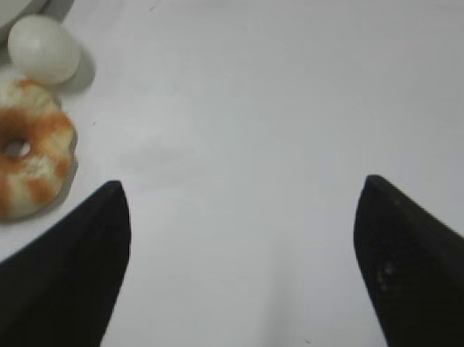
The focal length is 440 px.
Measured against the claw, the egg at [44, 51] lies left.
The camera's distance to the egg at [44, 51] comes out to 0.313 m.
